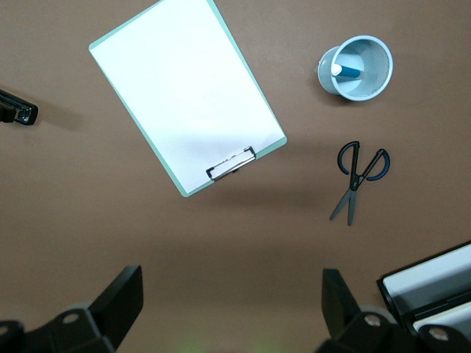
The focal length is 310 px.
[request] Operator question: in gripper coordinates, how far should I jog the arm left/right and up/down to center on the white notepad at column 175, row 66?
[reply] Move 12 cm to the left and 19 cm up.
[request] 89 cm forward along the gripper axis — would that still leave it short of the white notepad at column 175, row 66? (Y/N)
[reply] N
